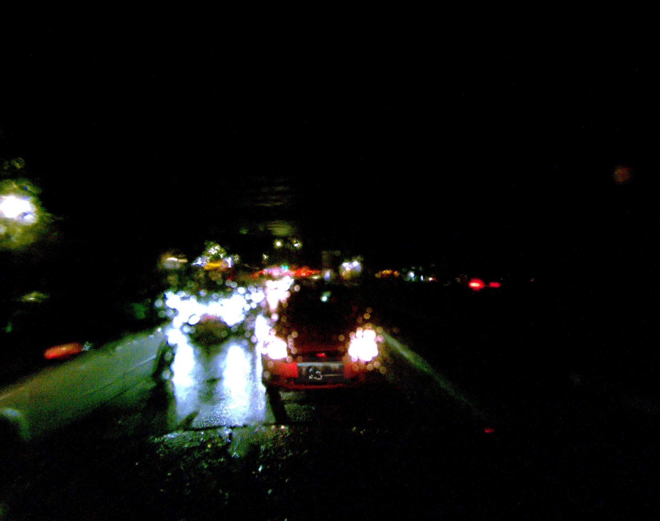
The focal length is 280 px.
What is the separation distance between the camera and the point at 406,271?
212 feet

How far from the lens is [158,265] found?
2058cm

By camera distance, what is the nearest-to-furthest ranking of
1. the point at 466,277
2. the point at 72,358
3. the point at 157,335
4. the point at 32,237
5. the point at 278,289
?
the point at 72,358 < the point at 157,335 < the point at 32,237 < the point at 278,289 < the point at 466,277

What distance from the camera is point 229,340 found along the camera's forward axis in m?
7.81

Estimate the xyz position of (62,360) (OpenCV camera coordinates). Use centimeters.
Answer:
(-257, 96, 253)

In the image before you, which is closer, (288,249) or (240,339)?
(240,339)

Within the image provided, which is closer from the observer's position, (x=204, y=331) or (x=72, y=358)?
(x=72, y=358)

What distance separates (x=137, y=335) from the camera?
150 inches

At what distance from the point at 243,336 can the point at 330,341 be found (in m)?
5.38

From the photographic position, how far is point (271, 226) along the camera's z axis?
18.7 metres

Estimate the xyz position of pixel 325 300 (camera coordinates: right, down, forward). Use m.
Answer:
(-0.10, 0.73, 5.09)

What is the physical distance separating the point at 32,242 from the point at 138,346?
1273 cm

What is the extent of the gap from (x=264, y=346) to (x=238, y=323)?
4.66 metres

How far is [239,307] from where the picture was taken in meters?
8.40

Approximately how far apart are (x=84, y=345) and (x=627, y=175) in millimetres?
5646

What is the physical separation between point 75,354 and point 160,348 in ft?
5.49

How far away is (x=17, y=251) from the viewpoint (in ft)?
35.1

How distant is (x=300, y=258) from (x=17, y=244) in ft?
199

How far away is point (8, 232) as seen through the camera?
1035 cm

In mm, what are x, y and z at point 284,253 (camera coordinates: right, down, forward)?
(-12972, -2043, 77860)

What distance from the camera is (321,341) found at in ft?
12.2

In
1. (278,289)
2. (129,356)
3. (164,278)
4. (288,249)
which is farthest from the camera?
(288,249)

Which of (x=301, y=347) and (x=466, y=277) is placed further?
(x=466, y=277)
